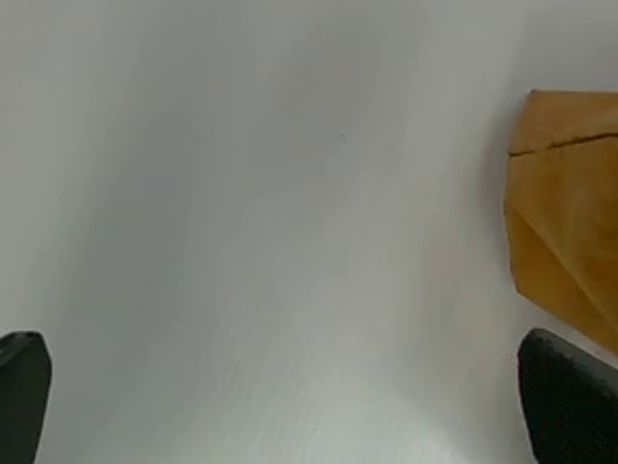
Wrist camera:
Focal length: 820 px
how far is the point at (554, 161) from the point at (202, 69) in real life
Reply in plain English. Straight line: 8.2 in.
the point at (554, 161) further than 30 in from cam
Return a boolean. false
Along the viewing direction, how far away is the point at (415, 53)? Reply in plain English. It's about 19.8 in away.
